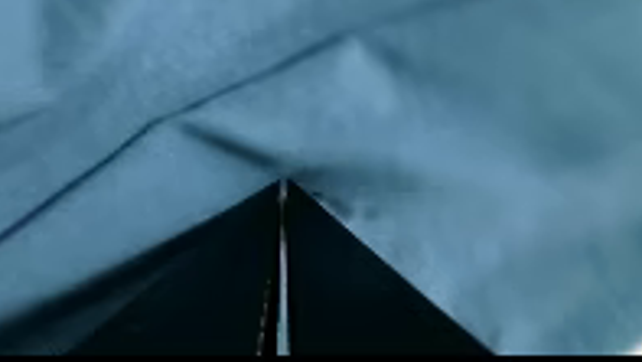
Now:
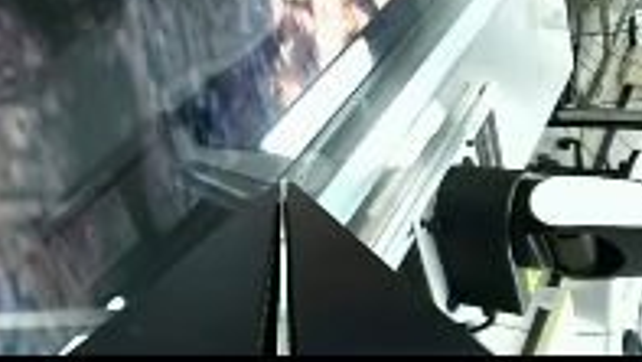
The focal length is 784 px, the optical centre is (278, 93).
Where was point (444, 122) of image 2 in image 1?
out of view
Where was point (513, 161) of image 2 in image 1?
out of view
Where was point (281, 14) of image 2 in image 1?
out of view
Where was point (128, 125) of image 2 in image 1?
out of view
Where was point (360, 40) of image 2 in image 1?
out of view
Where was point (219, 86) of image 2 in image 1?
out of view
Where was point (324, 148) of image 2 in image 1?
out of view
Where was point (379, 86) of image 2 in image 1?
out of view
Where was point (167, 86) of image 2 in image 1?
out of view
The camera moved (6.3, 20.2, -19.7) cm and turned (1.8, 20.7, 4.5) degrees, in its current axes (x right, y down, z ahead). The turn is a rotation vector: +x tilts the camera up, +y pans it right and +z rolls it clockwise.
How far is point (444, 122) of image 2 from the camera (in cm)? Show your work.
Match in image 1: out of view, so can't triangulate
Depth by eye ≈ 82.4 cm
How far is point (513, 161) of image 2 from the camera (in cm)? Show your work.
Match in image 1: out of view, so can't triangulate
Depth by eye ≈ 99.8 cm
